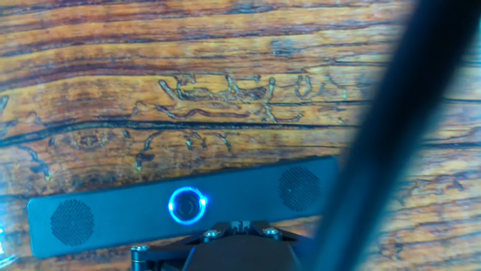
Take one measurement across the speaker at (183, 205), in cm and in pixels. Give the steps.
Actual span ≈ 30.7 cm
Opposite edges: (30, 229), (333, 182)
Apparent span = sqrt((333 - 30)^2 + (229 - 182)^2) = 307 px
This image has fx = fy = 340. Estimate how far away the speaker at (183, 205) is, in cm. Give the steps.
Depth = focal length * actual span / apparent span = 340 * 30.7 / 307 = 34.0 cm
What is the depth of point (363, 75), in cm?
40.0
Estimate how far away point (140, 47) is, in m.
0.39
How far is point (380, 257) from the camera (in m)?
0.41
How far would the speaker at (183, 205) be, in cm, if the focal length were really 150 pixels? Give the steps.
Depth = focal length * actual span / apparent span = 150 * 30.7 / 307 = 15.0 cm
